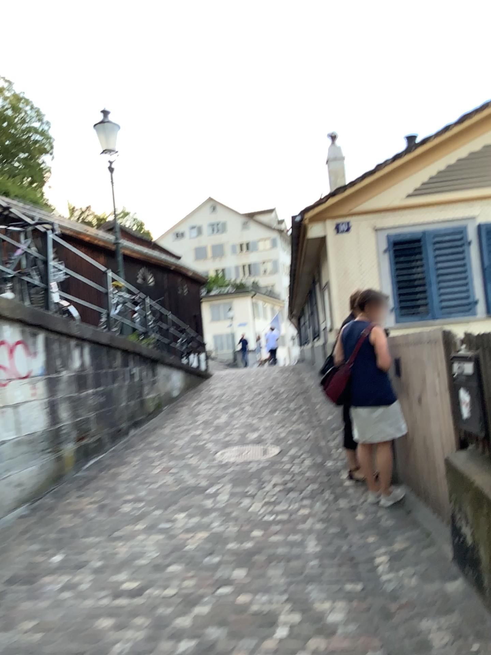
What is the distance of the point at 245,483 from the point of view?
4699 mm

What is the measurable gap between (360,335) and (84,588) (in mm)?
2464

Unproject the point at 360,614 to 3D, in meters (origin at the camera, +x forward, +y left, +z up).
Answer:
(2.56, -0.55, -1.38)

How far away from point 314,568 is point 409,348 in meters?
1.57

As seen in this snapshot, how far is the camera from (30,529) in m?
3.93

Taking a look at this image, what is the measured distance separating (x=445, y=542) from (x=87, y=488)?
3165 millimetres

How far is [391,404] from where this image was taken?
13.3ft

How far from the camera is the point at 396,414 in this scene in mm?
4066

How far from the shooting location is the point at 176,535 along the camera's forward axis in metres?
3.68

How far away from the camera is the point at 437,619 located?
2.43 meters

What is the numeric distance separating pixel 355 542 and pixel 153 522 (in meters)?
1.48

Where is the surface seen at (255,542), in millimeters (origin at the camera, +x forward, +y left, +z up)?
(3475, -73, -1420)

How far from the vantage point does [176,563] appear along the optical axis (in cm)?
324

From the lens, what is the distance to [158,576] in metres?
3.08

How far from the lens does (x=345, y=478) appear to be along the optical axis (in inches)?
181

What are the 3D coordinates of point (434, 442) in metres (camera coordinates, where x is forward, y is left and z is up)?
(3.12, -1.09, -0.70)
